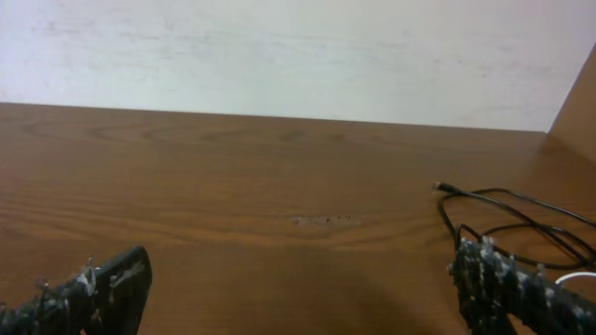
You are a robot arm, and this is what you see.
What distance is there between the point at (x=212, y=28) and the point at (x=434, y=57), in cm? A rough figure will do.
About 40 cm apart.
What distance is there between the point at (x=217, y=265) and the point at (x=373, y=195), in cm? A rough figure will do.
About 22 cm apart.
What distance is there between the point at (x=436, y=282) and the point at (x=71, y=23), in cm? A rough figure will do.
About 67 cm apart.
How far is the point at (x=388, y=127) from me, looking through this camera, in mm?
The point at (x=388, y=127) sits about 610 mm away.
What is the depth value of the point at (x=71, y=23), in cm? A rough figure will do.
I'd estimate 51 cm.
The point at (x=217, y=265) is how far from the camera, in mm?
The camera is 297 mm from the point at (x=217, y=265).
